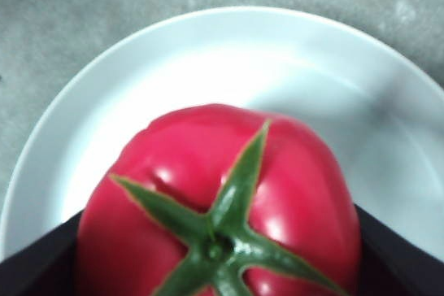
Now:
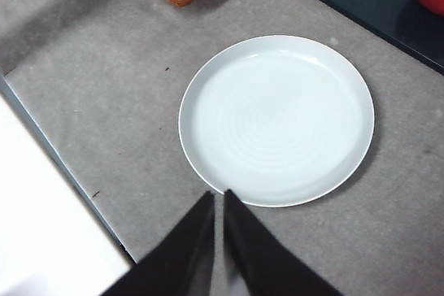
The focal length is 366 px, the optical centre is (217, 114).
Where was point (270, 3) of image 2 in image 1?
out of view
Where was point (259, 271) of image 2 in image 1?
on the gripper
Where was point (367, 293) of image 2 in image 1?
out of view
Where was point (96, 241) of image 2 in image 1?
out of view
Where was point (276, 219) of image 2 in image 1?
out of view
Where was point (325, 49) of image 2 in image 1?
[385, 55]
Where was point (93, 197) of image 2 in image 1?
out of view
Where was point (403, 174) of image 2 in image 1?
out of view
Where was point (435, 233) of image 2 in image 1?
out of view
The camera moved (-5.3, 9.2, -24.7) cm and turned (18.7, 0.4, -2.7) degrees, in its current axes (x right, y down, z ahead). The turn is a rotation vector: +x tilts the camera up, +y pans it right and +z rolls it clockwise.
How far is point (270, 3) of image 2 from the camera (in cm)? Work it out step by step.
Match in image 1: out of view, so can't triangulate
Depth by eye: about 44.2 cm
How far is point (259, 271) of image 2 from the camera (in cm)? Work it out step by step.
Match in image 1: it moves with the camera, so can't triangulate
Depth by eye: about 7.5 cm
